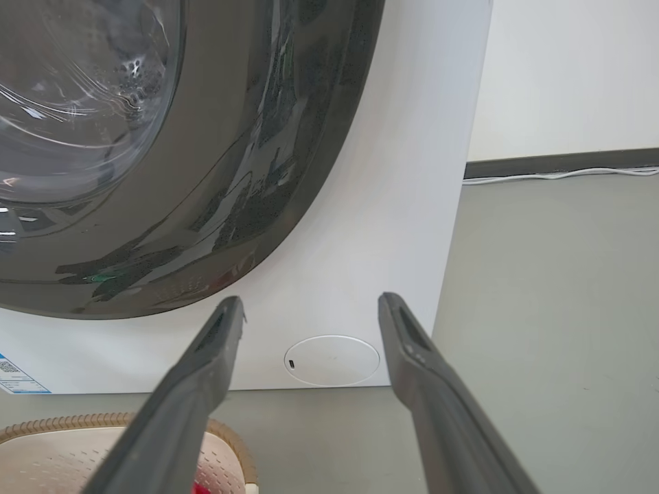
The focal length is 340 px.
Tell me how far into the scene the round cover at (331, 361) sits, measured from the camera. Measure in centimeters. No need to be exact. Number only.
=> 39
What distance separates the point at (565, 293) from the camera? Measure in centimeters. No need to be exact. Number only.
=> 53
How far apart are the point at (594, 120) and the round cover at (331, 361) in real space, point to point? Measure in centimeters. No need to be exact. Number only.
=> 71
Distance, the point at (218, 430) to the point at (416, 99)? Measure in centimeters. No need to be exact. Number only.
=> 29
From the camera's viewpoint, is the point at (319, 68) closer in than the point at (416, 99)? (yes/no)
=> yes
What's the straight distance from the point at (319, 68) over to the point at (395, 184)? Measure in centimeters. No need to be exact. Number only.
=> 10
